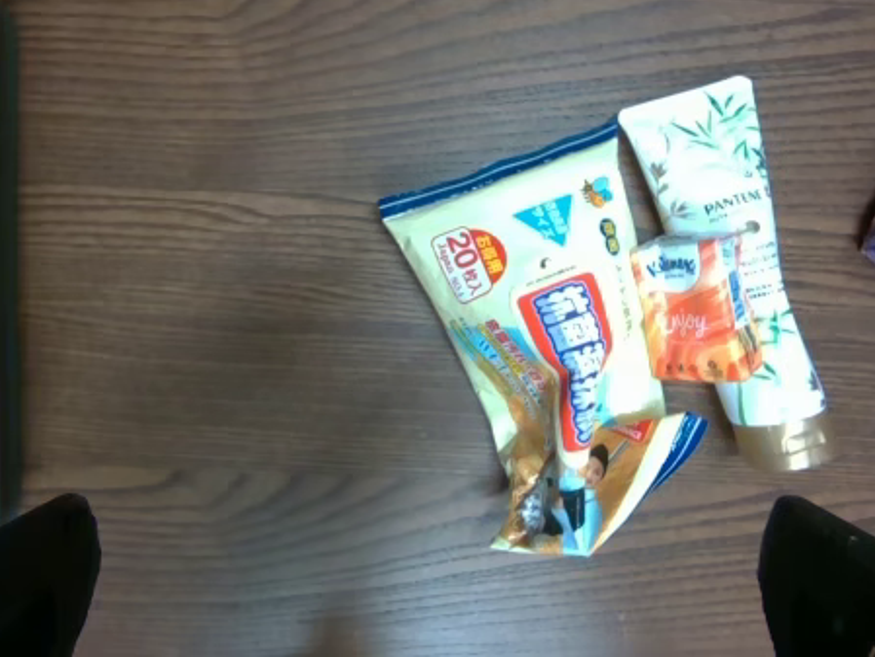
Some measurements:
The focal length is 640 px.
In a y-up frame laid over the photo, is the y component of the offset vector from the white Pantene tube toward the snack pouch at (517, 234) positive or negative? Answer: negative
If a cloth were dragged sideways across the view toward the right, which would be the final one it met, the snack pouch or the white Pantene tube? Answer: the white Pantene tube
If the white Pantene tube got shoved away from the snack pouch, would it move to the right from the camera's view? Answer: yes
